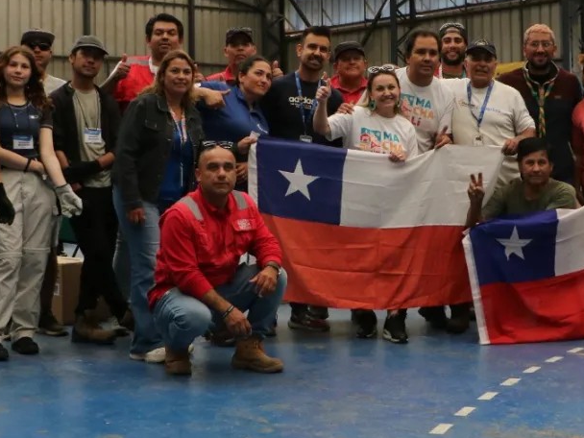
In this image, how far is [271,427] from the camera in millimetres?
4391

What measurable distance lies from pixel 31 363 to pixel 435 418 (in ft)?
8.26

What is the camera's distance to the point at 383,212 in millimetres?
6744

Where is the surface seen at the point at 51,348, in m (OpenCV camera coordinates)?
(-1.44, 0.77, 6.54)

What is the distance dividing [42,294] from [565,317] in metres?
3.46

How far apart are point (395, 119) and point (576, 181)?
1341 millimetres

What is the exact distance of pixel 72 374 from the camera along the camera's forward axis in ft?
18.5

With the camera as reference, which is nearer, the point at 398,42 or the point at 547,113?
the point at 547,113

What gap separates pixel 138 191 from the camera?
593 centimetres

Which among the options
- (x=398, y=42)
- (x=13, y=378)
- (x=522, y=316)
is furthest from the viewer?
(x=398, y=42)

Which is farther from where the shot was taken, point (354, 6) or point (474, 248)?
point (354, 6)

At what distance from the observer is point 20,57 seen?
20.4ft

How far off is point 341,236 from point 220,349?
106 centimetres

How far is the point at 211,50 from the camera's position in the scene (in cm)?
2992

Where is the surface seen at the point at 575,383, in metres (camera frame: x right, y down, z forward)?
(1.39, 0.80, 5.15)

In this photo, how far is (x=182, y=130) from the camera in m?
6.14

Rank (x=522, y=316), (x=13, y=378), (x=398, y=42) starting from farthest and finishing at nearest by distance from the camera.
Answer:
1. (x=398, y=42)
2. (x=522, y=316)
3. (x=13, y=378)

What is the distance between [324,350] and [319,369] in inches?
23.9

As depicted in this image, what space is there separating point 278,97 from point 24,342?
2.16 metres

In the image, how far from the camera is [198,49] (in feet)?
96.7

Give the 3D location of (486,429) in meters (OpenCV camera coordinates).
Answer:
(0.79, 0.85, 4.29)

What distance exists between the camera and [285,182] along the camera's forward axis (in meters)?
6.68
